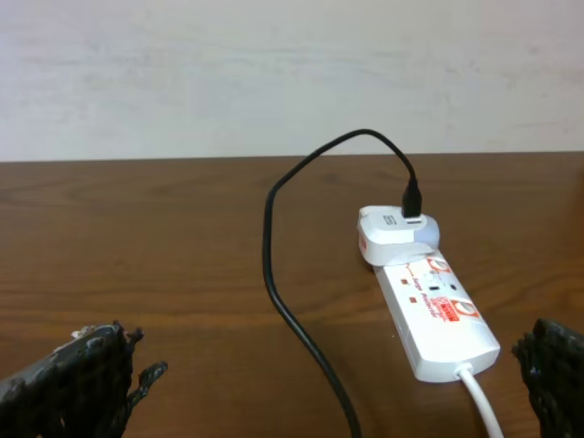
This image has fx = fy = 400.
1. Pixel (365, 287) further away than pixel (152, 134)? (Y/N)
N
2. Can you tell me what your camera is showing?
A white power strip with a USB charger plugged into it lies on a brown wooden table against a pale wall, with a black cable running from the charger and dark gripper fingers at the lower edges.
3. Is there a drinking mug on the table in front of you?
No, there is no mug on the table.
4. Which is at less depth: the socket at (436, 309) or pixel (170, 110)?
the socket at (436, 309)
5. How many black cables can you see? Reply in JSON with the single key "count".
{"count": 1}
